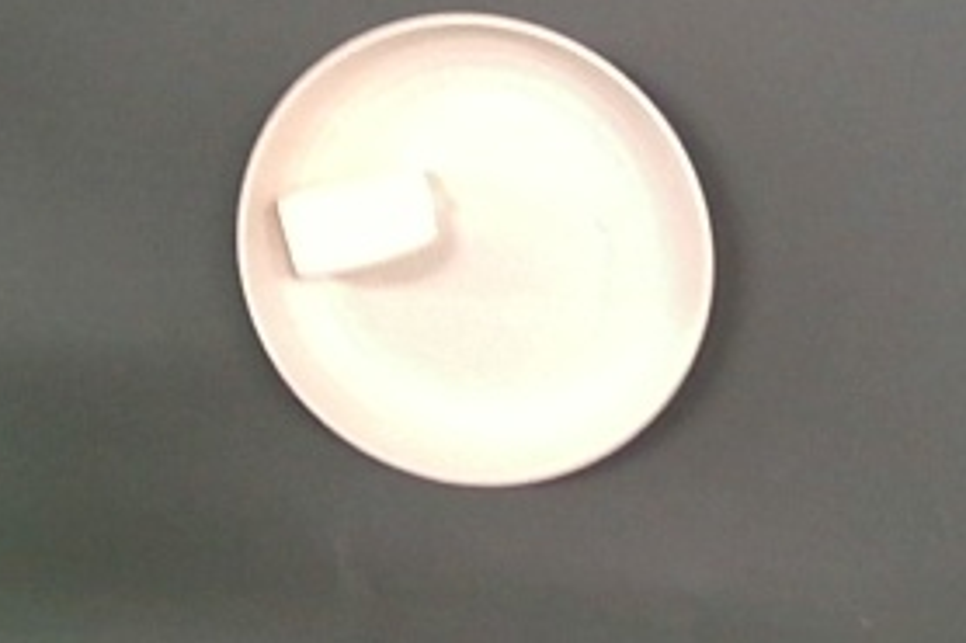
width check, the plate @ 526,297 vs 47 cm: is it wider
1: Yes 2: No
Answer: 2
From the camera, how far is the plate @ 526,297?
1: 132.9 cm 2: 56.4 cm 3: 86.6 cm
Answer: 2
